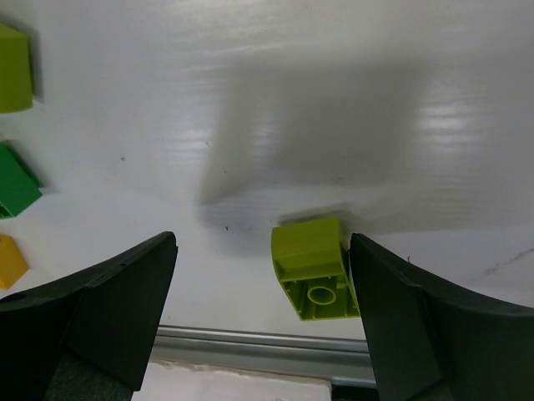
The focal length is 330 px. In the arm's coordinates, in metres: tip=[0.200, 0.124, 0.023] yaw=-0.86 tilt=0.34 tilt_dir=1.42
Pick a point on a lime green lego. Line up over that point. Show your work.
Lime green lego: pixel (310, 258)
Where the gripper would land: (268, 222)
Gap right in the picture ≈ 0.023 m
Gap up in the picture ≈ 0.002 m
Picture right, in the arm's axes = (cos(yaw), sin(yaw)) = (cos(-0.86), sin(-0.86)) = (0.652, -0.758)
Picture up, in the arm's axes = (-sin(yaw), cos(yaw)) = (0.758, 0.652)
Move = gap right × picture right + gap up × picture up = 0.023 × (0.652, -0.758) + 0.002 × (0.758, 0.652) = (0.017, -0.016) m
Target = tip + move = (0.200, 0.124) + (0.017, -0.016) = (0.217, 0.108) m
Distance to move = √(0.017² + (-0.016)²) = 0.023 m
Lined up before moving (within 0.02 m)? 0.023 ≥ 0.02, so no
